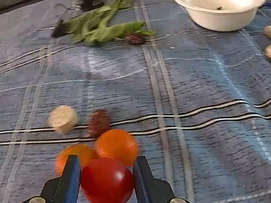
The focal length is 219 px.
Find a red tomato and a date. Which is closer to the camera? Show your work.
Red tomato: pixel (107, 183), depth ≈ 10.8 cm
Date: pixel (99, 121), depth ≈ 19.6 cm
Depths: 10.8 < 19.6
Closer to the camera: red tomato
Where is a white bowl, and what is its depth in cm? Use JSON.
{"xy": [220, 0], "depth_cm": 30.6}
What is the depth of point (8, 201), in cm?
16.7
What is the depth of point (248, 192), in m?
0.124
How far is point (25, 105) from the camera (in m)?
0.257
